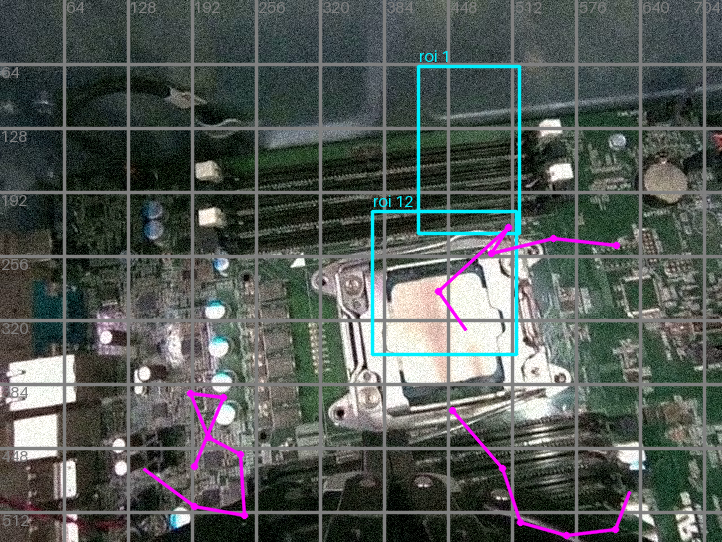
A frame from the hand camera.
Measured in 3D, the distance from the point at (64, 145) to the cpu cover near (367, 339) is 0.14 m.
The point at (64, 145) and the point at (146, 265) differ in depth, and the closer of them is the point at (64, 145).
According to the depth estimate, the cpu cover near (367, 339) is 0.18 m from the camera.
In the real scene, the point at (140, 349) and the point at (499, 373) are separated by 0.15 m, point to point.
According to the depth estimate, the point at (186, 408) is 0.18 m from the camera.
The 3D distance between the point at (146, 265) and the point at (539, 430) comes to 0.18 m.
